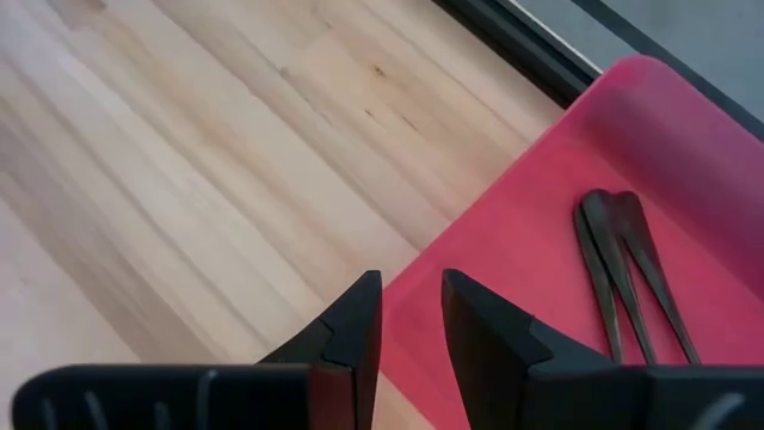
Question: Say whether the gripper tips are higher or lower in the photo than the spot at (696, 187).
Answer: lower

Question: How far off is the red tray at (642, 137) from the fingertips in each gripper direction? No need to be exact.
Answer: 13 cm to the right, then 2 cm up, then 11 cm forward

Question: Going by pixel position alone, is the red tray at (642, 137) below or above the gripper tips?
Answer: above

